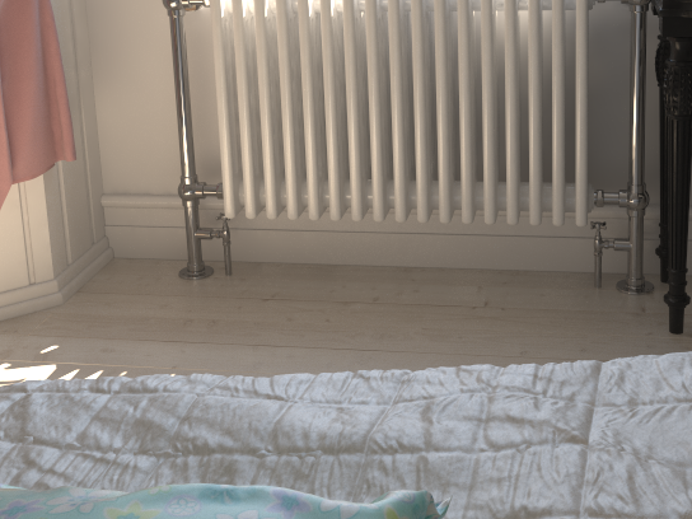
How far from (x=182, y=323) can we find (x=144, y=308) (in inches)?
5.1

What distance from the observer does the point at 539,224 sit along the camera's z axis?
2.35 meters

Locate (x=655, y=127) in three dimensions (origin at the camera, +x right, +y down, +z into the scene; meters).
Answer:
(0.67, -0.28, 2.39)

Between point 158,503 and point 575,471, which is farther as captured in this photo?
point 575,471

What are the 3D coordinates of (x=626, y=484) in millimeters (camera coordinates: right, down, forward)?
(178, 141, 737)

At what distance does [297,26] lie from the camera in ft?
7.82

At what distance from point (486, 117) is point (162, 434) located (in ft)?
4.94

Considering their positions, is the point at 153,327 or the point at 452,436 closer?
the point at 452,436

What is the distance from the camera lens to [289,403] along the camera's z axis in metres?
0.93

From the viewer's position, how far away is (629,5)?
90.7 inches

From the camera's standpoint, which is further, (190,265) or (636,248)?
(190,265)

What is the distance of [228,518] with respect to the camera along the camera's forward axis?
1.94 feet

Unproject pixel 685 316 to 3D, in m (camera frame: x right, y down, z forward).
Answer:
(0.68, 0.11, 2.29)

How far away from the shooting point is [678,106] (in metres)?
2.03

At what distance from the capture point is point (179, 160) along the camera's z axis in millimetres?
2641

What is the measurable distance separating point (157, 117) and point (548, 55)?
0.92 m

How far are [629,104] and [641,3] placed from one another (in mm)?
266

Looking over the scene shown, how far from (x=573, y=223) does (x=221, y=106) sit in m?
0.81

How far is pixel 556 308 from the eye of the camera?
2.35m

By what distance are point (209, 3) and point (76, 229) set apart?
2.00 feet

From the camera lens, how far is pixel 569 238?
250 cm

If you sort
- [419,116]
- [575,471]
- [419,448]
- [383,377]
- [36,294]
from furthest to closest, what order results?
[36,294], [419,116], [383,377], [419,448], [575,471]

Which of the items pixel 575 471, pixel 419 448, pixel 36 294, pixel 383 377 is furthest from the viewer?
pixel 36 294
